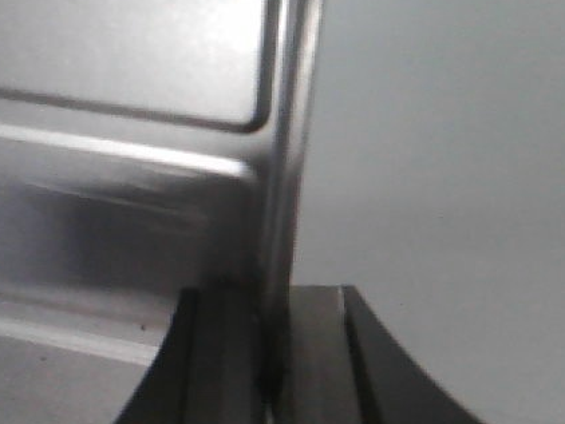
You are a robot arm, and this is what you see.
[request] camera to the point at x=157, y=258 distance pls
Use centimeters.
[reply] Somewhere near 13.1 cm.
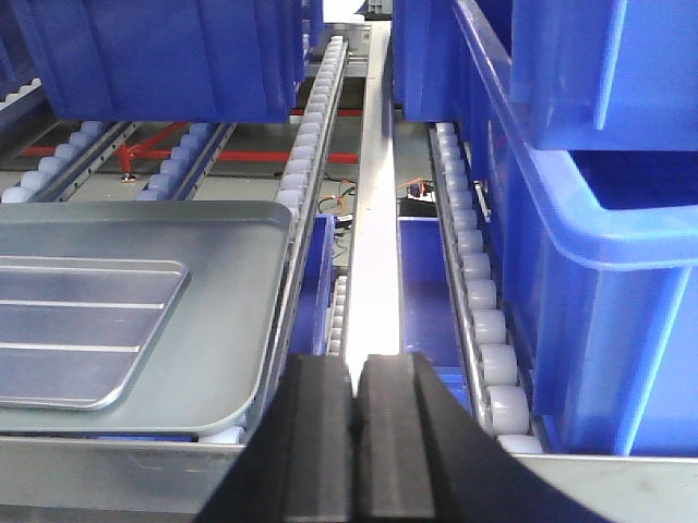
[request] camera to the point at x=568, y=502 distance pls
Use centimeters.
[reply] Somewhere near 6.5 cm.
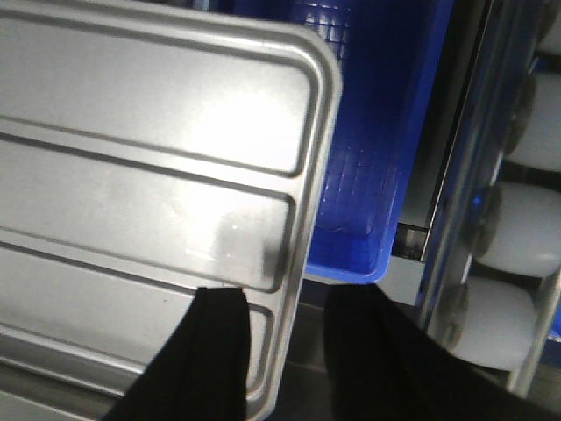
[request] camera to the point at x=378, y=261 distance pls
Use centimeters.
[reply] Somewhere near 55.6 cm.
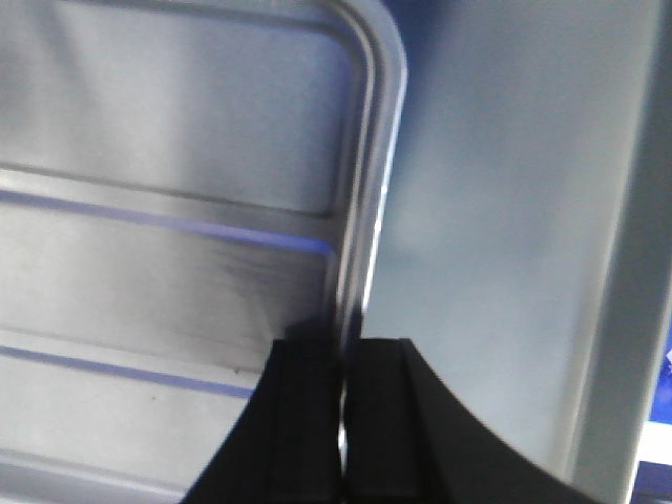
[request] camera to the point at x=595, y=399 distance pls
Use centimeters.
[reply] Somewhere near 15.1 cm.
